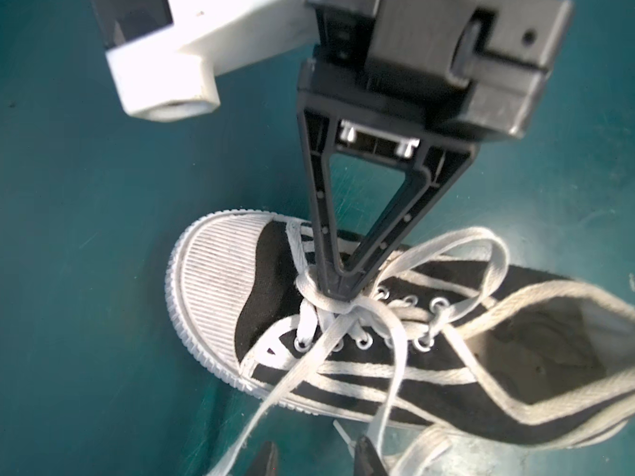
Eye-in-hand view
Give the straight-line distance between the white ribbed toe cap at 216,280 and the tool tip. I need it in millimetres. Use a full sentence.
Right now, the white ribbed toe cap at 216,280 is 91 mm from the gripper tips.
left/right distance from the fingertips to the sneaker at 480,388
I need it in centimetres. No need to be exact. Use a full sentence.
To be in line with the sneaker at 480,388, the fingertips should slide 7 cm to the right.
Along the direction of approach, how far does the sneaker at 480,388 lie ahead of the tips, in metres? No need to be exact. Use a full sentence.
Depth-wise, along the approach, the sneaker at 480,388 lies in front of the fingers by 0.03 m.
